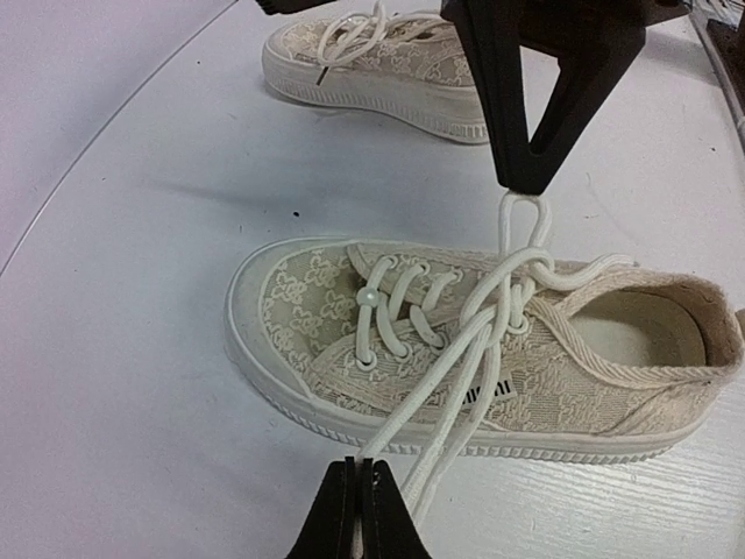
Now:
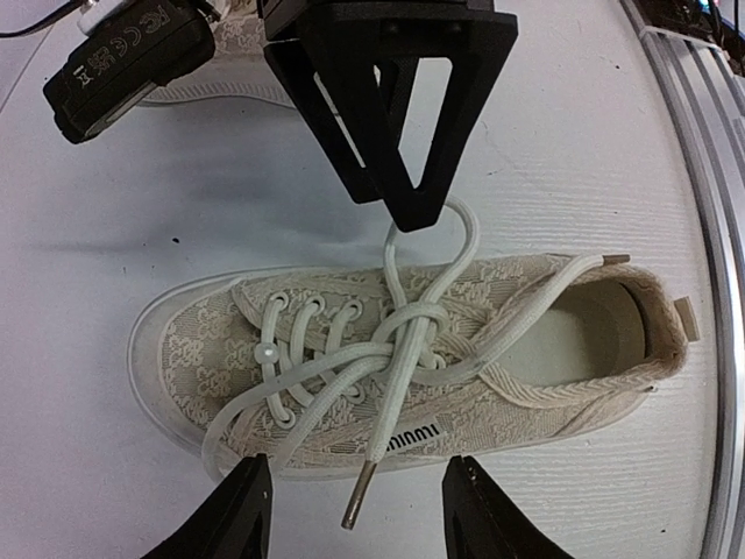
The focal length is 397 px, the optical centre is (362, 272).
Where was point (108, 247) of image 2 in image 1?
[230, 207]
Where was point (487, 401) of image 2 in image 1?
[560, 363]
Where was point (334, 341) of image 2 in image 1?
[433, 297]
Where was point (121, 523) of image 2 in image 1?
[153, 449]
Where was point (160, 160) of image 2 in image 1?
[297, 148]
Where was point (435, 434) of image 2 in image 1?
[506, 393]
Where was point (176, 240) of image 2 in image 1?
[296, 214]
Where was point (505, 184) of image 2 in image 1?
[599, 228]
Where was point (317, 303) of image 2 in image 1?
[423, 267]
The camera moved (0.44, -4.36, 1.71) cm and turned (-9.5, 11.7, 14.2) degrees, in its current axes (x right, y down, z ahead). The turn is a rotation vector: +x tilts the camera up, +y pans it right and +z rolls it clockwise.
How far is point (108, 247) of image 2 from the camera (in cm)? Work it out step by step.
Match in image 1: (230, 207)
Lens distortion: too large to triangulate
Estimated depth ≈ 23.5 cm
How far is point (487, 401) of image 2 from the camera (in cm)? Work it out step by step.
Match in image 1: (560, 363)
Lens distortion: too large to triangulate
Estimated depth ≈ 11.3 cm
